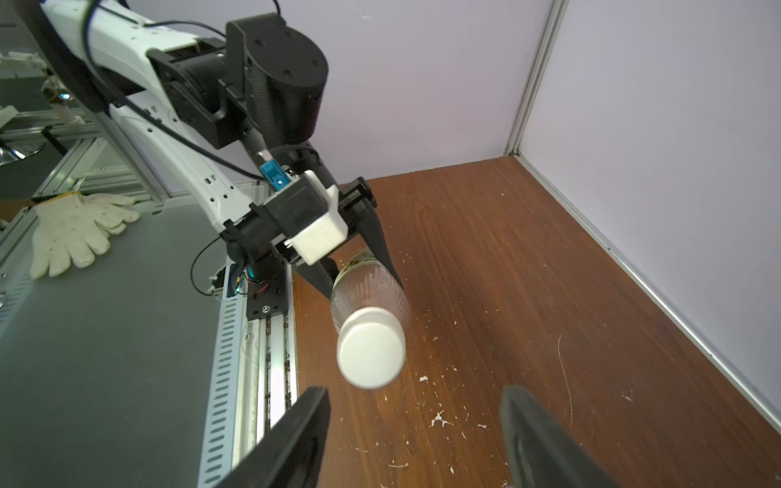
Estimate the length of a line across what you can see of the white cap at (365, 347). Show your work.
Actual span: about 3.9 cm
Edge pixels: (337, 347), (405, 347)
Span in the image = 405 - 337 = 68 px
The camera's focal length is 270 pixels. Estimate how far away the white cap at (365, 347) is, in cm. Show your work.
Distance from the camera = focal length * actual span / span in the image = 270 * 3.9 / 68 = 15.5 cm
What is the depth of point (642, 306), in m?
0.558
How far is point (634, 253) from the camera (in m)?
0.591
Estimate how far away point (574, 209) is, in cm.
71.4
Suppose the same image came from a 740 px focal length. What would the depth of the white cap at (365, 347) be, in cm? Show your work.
Distance from the camera = focal length * actual span / span in the image = 740 * 3.9 / 68 = 42.4 cm
